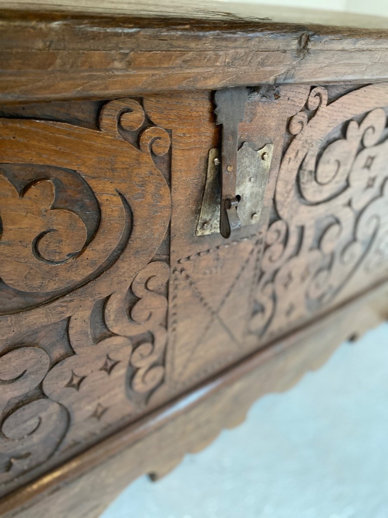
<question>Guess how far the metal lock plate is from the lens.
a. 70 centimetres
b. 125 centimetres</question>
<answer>a.</answer>
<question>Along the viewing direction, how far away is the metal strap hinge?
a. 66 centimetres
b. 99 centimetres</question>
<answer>a.</answer>
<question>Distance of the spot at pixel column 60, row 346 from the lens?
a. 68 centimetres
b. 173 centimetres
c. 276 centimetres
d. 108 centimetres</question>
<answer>a.</answer>
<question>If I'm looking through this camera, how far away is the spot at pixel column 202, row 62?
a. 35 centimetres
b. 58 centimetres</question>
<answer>b.</answer>
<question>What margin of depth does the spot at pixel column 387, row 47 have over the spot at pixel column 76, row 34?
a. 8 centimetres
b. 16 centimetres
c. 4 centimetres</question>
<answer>b.</answer>
